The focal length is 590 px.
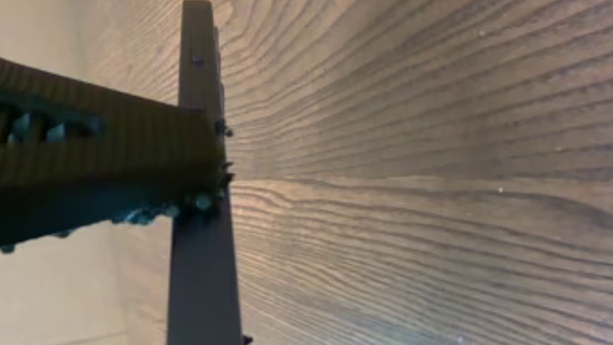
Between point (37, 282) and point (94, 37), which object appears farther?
point (37, 282)

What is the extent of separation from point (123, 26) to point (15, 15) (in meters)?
0.26

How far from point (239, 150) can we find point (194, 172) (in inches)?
13.75

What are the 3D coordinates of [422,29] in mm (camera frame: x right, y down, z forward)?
(47, -59, 256)

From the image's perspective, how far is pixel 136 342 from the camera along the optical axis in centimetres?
77.5

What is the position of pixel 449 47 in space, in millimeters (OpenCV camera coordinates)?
(55, -49, 245)

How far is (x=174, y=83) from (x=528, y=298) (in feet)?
1.17

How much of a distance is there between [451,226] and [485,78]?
0.06 metres

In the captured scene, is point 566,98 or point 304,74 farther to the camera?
point 304,74

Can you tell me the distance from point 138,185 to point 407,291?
239 mm

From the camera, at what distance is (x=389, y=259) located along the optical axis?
0.973 ft

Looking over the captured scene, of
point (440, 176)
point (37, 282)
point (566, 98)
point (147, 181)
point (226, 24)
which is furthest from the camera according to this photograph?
point (37, 282)

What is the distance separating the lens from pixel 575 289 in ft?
0.71

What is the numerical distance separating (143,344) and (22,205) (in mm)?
736

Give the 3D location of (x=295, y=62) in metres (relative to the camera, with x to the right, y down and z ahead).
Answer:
(-0.007, -0.063, 0.339)

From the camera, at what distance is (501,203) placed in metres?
0.24

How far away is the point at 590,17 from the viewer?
199 mm

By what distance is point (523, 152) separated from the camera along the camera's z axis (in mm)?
226

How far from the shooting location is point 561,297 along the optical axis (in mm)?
222

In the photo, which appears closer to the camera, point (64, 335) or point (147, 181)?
point (147, 181)

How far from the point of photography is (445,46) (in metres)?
0.25

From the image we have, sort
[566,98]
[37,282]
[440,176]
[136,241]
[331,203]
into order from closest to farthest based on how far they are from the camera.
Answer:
[566,98]
[440,176]
[331,203]
[136,241]
[37,282]

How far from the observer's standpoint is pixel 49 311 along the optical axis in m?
0.76
